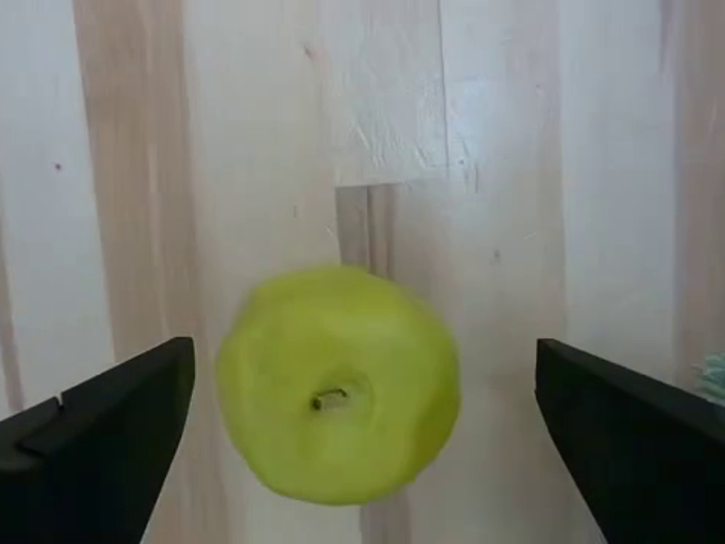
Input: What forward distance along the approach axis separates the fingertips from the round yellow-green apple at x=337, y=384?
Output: 1.2 cm
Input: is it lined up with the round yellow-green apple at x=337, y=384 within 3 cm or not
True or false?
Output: True
